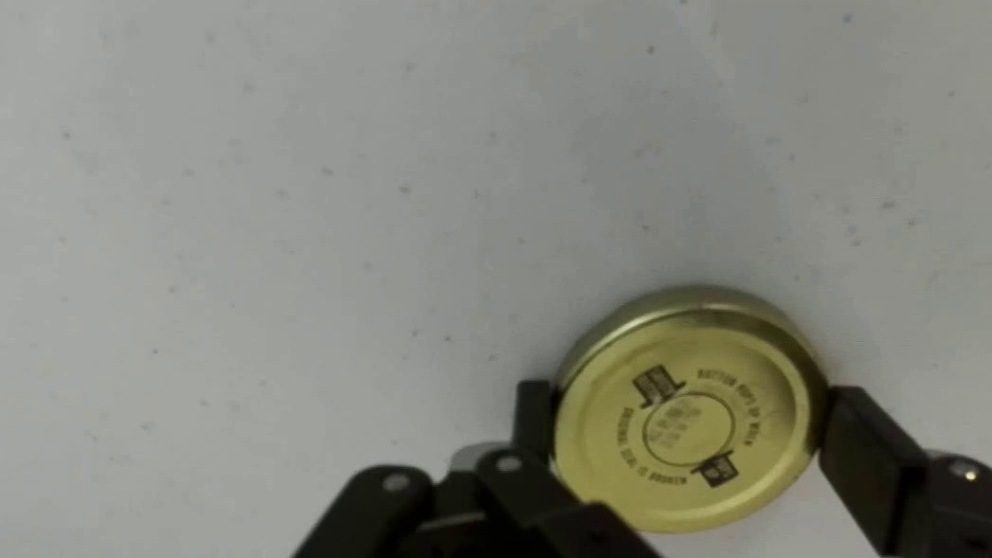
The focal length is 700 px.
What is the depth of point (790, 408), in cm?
15.9
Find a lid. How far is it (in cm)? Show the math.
Location: (688, 428)
Edge pixels: (561, 400), (823, 421)
Apparent size = sqrt((823 - 561)^2 + (421 - 400)^2) = 263 px
Physical size: about 6.1 cm
Distance = focal length * physical size / apparent size = 700 * 6.1 / 263 = 16.2 cm
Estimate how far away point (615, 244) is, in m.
0.149
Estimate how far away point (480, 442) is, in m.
0.174
